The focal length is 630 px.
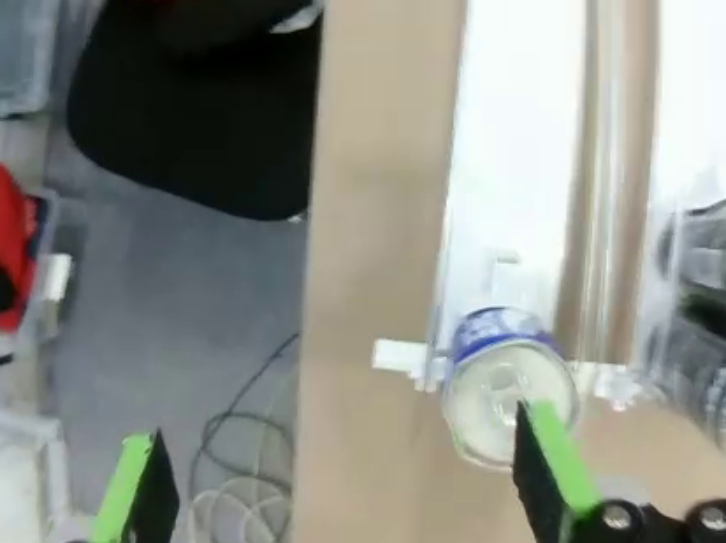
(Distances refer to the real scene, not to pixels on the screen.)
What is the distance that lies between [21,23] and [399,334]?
4.509 ft

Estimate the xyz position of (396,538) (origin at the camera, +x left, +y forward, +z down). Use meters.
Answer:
(-0.023, 0.391, 0.175)

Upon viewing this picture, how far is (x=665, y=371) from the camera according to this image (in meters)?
0.308

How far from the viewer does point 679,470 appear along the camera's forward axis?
0.359 m

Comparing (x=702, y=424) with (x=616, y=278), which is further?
(x=616, y=278)

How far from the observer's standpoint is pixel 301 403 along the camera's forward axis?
15.53 inches

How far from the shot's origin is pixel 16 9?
1.285m

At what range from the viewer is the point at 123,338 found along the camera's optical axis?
1413mm

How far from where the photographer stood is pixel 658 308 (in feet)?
1.142

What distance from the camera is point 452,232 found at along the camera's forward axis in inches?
14.46

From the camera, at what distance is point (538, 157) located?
356 millimetres

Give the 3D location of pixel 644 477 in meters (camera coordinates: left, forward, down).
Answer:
(-0.179, 0.363, 0.130)

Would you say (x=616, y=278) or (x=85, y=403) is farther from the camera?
(x=85, y=403)

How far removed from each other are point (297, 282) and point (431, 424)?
0.971m

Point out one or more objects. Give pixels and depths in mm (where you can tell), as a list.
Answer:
- rails (524, 64): 353 mm
- blue can (505, 389)

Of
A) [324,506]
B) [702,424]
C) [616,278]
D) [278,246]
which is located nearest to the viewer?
[702,424]

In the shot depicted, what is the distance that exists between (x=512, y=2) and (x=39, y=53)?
1.287 m

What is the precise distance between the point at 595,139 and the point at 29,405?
1563 mm
